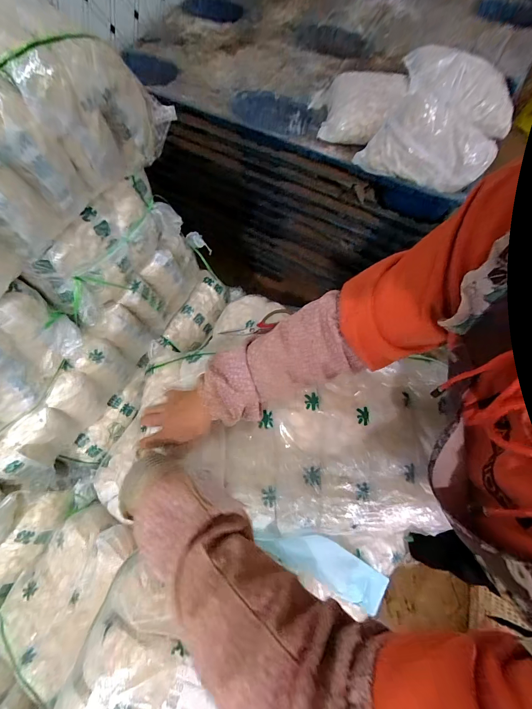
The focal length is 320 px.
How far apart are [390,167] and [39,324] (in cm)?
82.5

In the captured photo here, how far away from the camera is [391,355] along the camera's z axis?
38.8 centimetres

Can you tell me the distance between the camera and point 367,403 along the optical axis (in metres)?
0.51

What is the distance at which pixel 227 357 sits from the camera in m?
0.46

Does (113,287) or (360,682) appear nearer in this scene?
(360,682)

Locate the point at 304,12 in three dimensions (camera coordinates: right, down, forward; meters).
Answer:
(0.127, -1.142, 1.073)

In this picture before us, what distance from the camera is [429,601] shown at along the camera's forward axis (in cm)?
110.9

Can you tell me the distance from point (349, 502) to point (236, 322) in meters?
0.46

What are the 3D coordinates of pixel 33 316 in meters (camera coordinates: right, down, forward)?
(-0.344, -0.056, 0.476)

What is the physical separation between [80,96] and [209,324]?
0.53m

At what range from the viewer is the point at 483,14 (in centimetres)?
101.7

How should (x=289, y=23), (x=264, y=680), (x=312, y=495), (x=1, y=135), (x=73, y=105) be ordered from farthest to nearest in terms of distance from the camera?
(x=289, y=23) > (x=312, y=495) > (x=73, y=105) > (x=1, y=135) > (x=264, y=680)

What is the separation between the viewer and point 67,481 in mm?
689

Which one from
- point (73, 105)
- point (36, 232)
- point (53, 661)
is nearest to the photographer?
point (73, 105)

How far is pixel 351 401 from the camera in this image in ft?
1.69

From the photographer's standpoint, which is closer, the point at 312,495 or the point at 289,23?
the point at 312,495

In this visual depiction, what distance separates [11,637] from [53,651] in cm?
8.3

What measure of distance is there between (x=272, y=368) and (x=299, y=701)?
0.30 meters

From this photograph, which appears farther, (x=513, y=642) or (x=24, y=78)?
(x=24, y=78)

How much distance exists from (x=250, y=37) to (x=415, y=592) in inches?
76.30

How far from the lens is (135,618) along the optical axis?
0.42 metres

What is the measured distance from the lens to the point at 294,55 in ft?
3.28

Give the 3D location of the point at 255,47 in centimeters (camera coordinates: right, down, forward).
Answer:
(-3.4, -97.3, 102.0)
